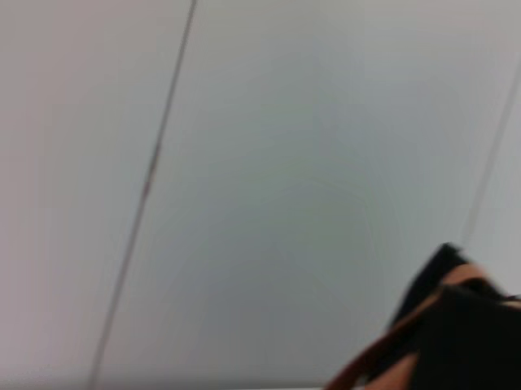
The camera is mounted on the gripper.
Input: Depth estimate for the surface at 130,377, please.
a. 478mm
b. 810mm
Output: a. 478mm
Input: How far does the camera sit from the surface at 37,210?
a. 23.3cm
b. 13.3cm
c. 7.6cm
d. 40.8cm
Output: d. 40.8cm
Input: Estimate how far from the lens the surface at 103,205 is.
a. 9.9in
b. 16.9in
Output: b. 16.9in
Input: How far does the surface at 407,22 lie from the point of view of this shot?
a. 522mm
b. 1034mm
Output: a. 522mm
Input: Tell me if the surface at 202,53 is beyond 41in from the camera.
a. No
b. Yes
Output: a. No
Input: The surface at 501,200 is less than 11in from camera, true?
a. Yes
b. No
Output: b. No
